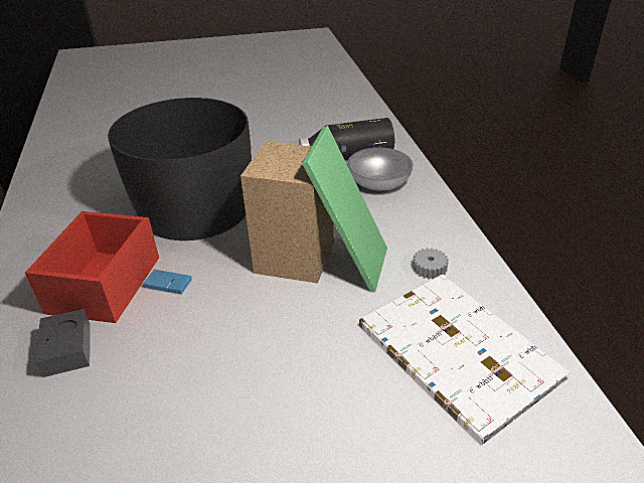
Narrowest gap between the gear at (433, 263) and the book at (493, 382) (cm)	0.5
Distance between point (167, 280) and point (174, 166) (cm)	15.1
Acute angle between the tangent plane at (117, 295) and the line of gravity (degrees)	0
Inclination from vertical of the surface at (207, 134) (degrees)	4
